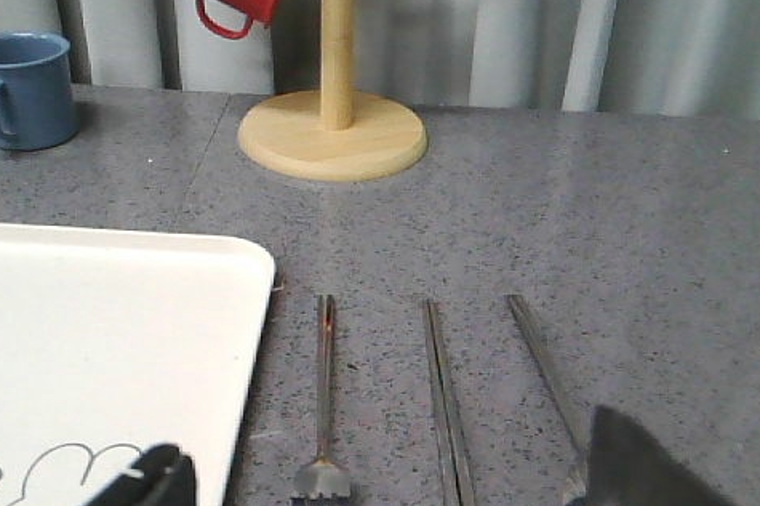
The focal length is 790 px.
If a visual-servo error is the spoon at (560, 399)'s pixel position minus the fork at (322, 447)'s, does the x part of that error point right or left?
right
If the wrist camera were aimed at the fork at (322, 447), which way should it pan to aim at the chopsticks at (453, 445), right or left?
right
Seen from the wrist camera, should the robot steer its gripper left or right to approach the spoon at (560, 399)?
right
